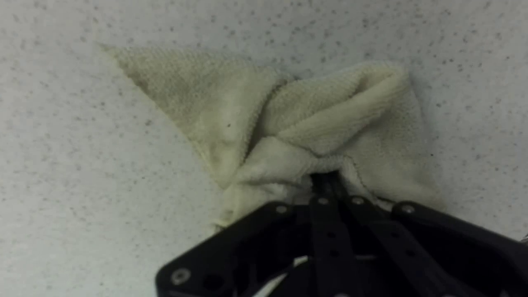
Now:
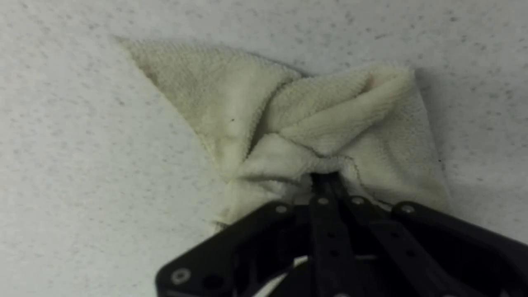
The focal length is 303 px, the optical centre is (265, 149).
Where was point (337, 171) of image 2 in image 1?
moved
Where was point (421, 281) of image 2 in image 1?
on the gripper
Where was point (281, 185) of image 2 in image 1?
moved
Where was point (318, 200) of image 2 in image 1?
on the gripper
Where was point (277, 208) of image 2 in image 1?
on the gripper
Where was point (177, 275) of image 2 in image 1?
on the gripper
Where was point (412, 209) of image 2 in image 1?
on the gripper
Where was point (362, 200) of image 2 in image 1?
on the gripper
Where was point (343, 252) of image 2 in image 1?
on the gripper
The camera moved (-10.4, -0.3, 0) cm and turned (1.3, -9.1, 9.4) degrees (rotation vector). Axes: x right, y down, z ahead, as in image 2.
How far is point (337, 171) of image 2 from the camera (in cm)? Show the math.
Same point in image 1: it moved, so can't triangulate
Depth ≈ 15.7 cm
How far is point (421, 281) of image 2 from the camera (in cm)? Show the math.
Same point in image 1: it moves with the camera, so can't triangulate
Depth ≈ 7.6 cm
